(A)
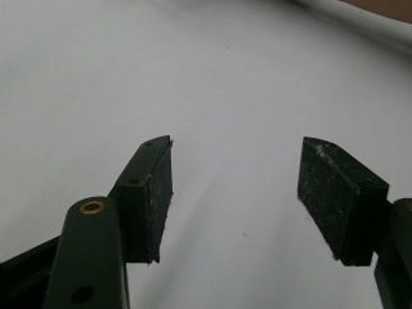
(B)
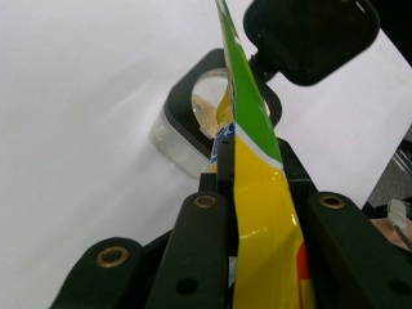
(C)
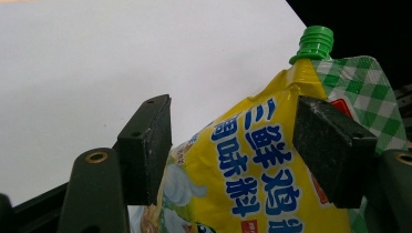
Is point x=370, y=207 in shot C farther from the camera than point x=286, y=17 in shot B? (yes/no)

no

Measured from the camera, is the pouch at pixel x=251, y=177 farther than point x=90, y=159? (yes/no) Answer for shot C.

yes

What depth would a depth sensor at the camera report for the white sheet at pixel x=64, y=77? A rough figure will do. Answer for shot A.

20 cm

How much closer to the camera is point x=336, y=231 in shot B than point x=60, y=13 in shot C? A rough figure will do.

20 cm

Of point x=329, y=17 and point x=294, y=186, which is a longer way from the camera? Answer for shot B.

point x=329, y=17

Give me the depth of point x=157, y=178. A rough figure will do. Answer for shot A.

9 cm

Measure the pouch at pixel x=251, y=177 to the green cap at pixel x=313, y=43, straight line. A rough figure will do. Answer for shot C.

8 cm

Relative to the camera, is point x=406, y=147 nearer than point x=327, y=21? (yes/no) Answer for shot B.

no

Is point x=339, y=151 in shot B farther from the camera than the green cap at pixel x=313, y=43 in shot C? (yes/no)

yes

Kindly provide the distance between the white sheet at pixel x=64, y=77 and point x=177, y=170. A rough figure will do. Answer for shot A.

11 cm

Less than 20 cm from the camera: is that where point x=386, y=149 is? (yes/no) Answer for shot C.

yes

